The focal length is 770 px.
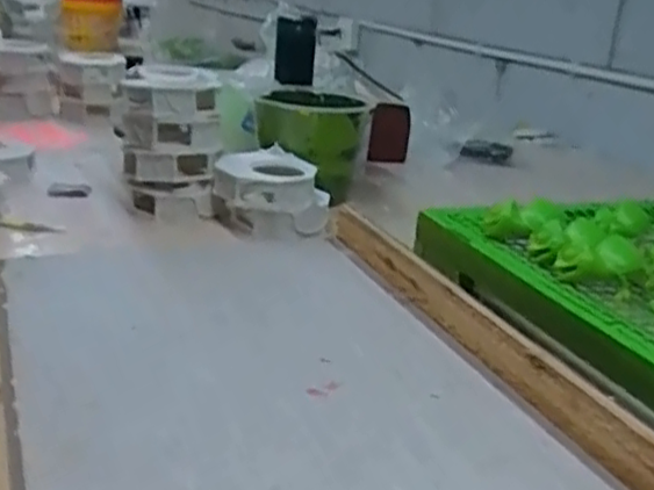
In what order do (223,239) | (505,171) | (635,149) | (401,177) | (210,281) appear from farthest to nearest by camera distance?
(635,149), (505,171), (401,177), (223,239), (210,281)

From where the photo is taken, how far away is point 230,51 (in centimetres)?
245.7

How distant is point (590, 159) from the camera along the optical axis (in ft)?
5.21

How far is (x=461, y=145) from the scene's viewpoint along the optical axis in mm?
1360

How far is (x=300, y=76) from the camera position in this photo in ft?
4.28

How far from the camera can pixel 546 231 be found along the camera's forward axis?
704mm

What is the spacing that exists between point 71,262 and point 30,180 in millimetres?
273

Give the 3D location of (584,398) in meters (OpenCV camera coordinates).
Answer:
(0.179, 0.107, 0.537)

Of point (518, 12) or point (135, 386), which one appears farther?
point (518, 12)

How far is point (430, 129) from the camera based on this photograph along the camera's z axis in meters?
1.37

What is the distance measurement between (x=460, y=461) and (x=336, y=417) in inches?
3.67

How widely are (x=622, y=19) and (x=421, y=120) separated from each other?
49.5 cm

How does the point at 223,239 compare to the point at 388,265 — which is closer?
the point at 388,265

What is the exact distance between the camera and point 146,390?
1.798 feet

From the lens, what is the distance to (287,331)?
2.152ft

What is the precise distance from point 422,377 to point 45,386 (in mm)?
288

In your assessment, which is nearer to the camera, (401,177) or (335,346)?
(335,346)

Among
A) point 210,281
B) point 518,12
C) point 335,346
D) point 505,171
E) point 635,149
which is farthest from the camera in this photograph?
point 518,12

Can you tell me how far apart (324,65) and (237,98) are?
41.7cm

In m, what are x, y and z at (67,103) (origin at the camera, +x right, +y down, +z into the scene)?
(-0.477, -0.260, 1.425)

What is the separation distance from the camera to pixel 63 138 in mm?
1299

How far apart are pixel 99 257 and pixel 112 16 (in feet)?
5.97

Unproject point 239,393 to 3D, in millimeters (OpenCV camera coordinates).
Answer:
(-64, 108, 565)
